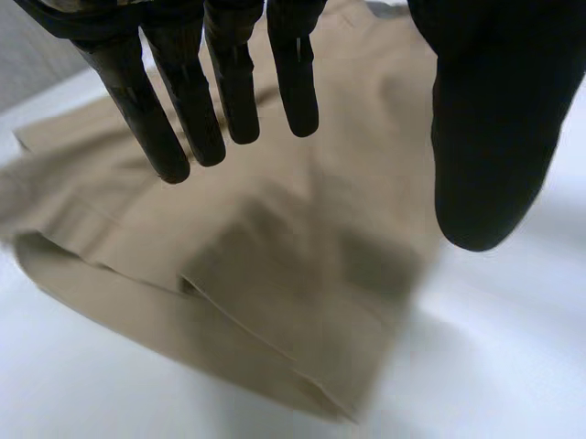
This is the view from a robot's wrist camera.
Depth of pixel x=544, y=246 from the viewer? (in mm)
177 mm
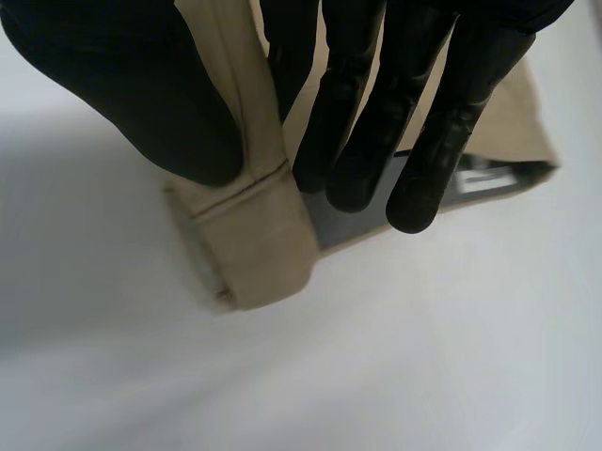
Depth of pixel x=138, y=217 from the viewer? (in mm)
160 mm
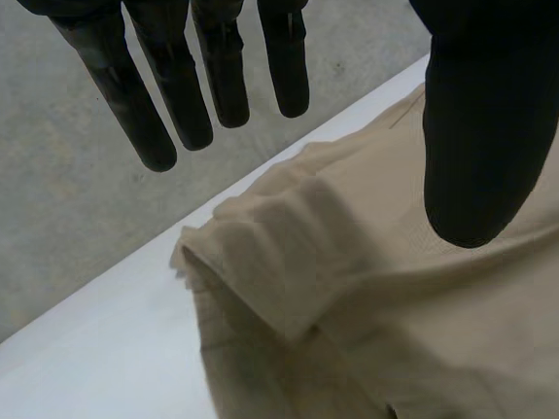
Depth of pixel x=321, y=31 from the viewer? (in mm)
695 mm
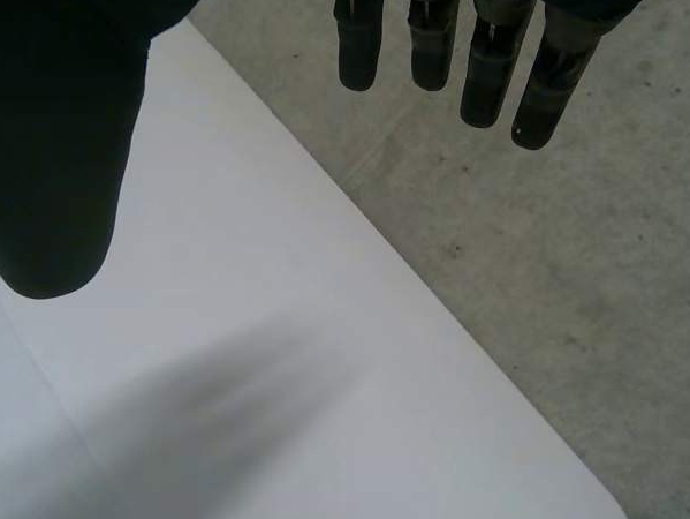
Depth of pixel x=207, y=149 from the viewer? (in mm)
560 mm
